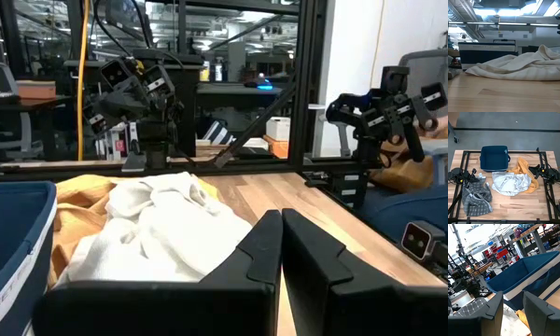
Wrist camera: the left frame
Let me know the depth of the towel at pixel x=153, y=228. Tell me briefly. Around 39.1 cm.
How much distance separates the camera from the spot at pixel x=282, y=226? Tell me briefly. It's about 8.8 cm away.
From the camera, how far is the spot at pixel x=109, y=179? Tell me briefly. Looks like 56.7 cm.
